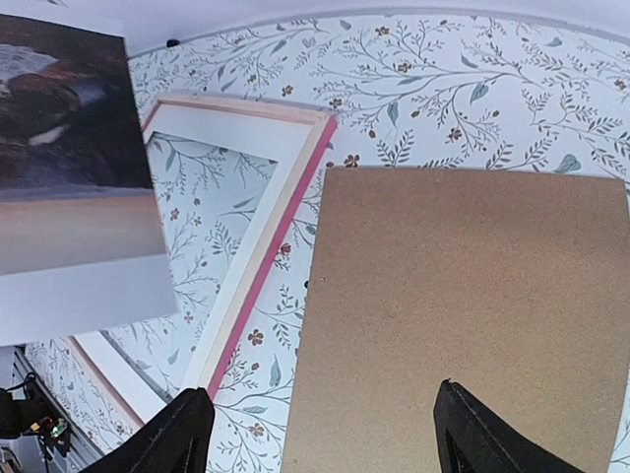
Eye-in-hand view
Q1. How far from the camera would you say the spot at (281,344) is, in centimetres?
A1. 30.9

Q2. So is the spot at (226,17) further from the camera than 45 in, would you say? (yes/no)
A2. No

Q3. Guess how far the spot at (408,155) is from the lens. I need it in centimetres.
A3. 31.3

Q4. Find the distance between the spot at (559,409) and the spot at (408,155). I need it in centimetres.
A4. 27.2

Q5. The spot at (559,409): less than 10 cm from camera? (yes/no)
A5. No

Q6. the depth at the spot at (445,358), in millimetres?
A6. 250

